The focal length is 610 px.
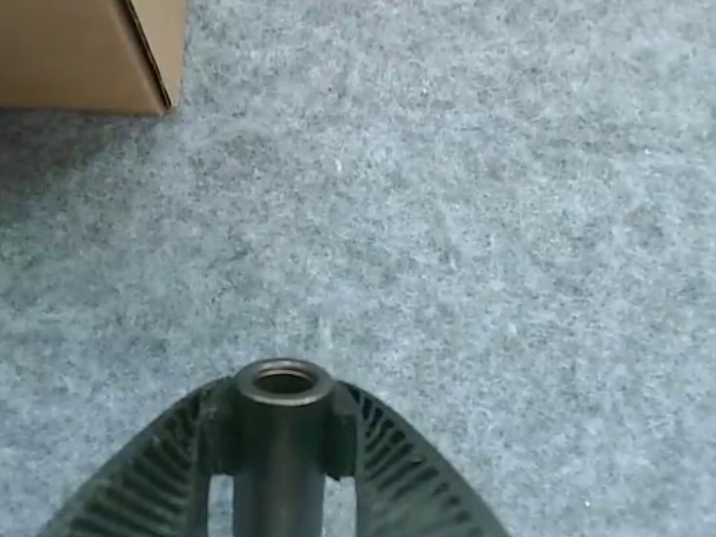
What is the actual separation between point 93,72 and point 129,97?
0.013 meters

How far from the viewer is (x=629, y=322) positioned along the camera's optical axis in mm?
159

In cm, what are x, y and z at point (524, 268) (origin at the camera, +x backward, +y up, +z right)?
(-16.0, 0.0, 4.3)

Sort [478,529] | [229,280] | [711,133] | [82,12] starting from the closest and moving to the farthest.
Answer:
[478,529] → [82,12] → [229,280] → [711,133]

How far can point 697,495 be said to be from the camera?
0.487 ft

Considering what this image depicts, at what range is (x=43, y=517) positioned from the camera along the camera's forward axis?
0.443 feet

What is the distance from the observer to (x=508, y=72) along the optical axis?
17.4 centimetres

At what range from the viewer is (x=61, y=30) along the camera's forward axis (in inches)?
5.01

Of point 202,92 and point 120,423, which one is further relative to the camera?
point 202,92

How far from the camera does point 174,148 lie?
0.161m

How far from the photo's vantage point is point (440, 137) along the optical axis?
167 mm

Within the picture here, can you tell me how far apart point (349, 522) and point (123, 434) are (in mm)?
56

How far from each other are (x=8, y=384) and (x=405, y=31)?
0.138 m

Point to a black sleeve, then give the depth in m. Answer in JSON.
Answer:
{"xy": [279, 464], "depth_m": 0.111}

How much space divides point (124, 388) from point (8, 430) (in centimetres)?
2.7

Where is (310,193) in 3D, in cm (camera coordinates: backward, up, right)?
(-16.0, 2.0, -1.3)

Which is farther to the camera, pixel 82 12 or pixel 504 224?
pixel 504 224

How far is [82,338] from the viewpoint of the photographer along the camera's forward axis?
0.480 ft
